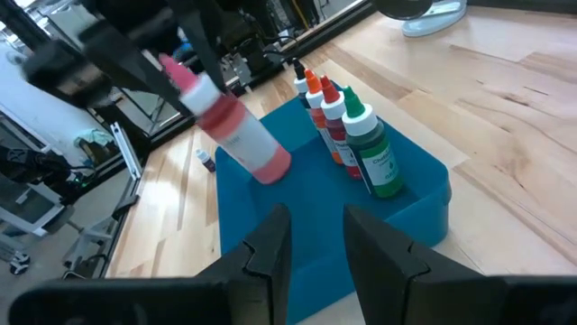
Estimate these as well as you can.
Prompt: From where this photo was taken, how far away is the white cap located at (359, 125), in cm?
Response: 24.2 cm.

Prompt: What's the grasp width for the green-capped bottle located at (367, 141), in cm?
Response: 3.1 cm.

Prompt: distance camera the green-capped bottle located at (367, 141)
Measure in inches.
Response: 9.7 in.

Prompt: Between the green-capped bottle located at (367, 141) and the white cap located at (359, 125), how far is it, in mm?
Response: 16 mm.

